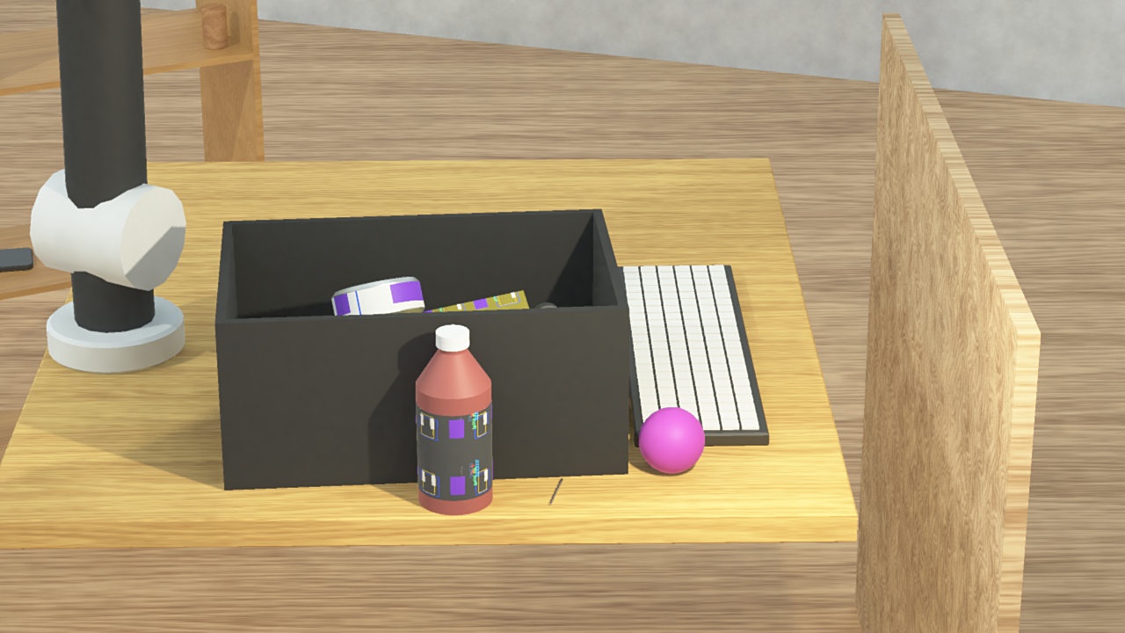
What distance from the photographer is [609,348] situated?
2.497 m

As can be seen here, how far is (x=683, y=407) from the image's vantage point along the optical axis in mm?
2647

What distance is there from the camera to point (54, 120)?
5.454 metres

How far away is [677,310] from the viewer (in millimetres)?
2869

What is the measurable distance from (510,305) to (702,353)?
28.9 cm

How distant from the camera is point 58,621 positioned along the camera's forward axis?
141.04 inches

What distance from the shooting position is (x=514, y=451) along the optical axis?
253.0 centimetres

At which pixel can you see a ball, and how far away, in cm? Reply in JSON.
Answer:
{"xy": [671, 440], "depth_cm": 251.5}

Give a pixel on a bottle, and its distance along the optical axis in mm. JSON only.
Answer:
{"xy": [453, 428], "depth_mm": 2438}

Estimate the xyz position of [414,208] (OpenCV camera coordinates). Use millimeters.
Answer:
(-176, -128, 3198)

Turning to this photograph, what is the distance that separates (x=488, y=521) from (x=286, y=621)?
1.169 metres

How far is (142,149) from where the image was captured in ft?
8.965

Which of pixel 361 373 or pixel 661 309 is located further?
pixel 661 309

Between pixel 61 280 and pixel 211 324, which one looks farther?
pixel 61 280

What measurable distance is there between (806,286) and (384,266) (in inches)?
79.53

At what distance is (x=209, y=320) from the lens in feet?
9.485

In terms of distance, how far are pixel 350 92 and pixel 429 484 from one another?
3.222m

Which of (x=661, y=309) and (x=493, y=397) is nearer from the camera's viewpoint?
(x=493, y=397)

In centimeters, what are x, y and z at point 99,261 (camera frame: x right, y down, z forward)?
(-46.8, -5.6, 272.2)
